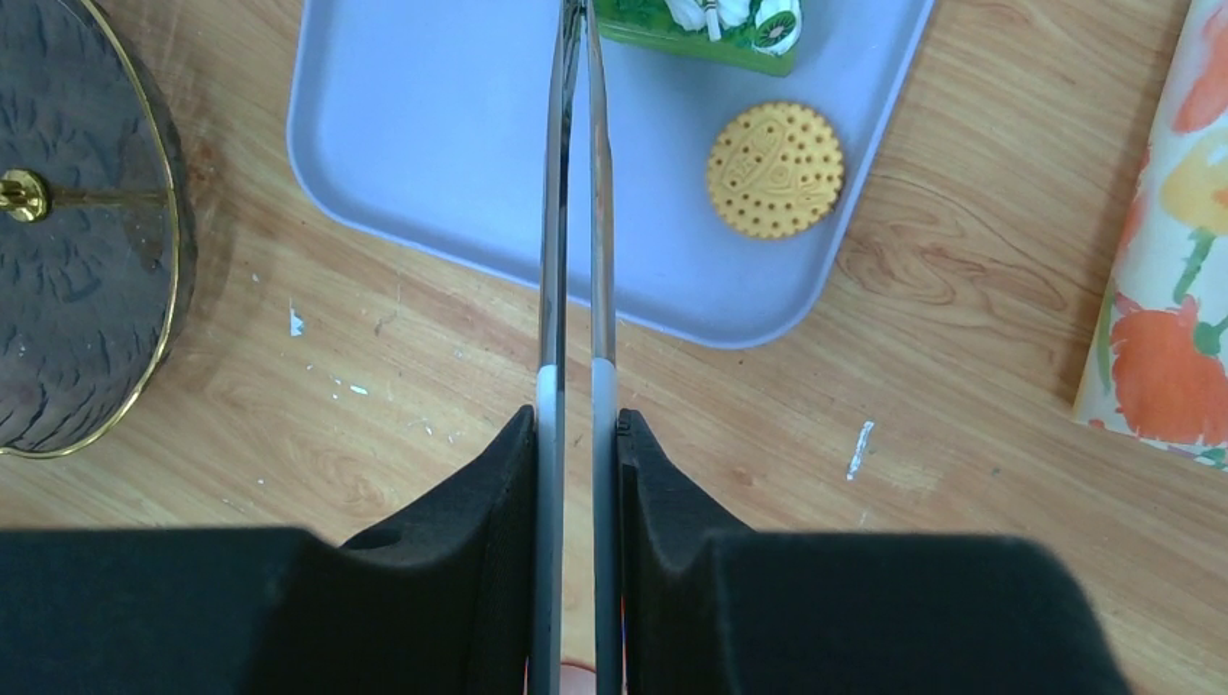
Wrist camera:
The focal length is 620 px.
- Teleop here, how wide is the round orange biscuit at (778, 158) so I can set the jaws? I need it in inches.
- ~1.8in
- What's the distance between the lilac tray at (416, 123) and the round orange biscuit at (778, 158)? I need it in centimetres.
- ~14.4cm
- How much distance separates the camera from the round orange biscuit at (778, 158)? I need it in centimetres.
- ~21.8cm
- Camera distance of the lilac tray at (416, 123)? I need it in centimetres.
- ~25.2cm
